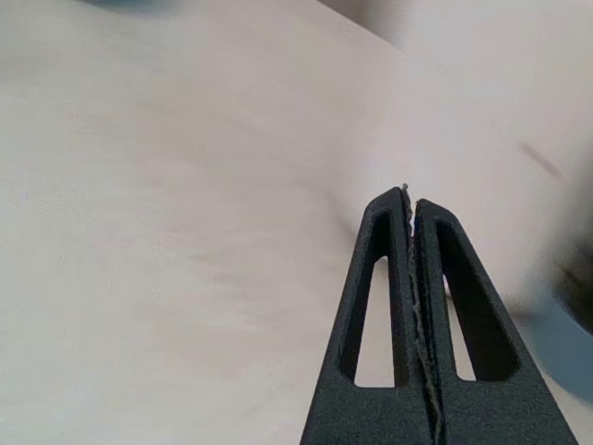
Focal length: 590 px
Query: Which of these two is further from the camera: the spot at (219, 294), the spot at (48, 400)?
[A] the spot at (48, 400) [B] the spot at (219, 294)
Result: [B]
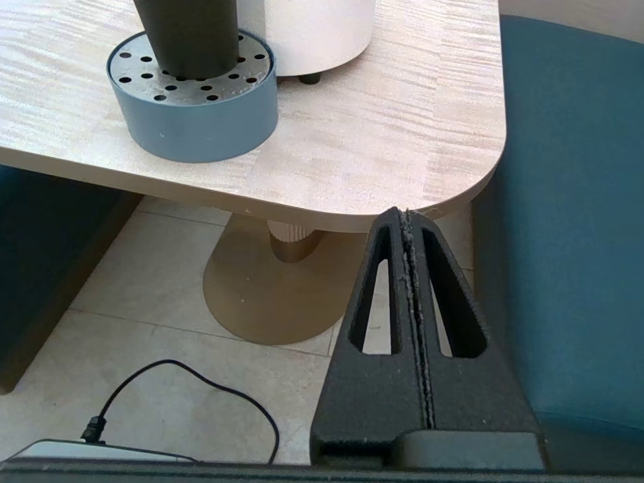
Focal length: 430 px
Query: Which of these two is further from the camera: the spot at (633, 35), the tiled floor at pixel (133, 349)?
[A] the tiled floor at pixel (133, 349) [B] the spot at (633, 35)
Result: [B]
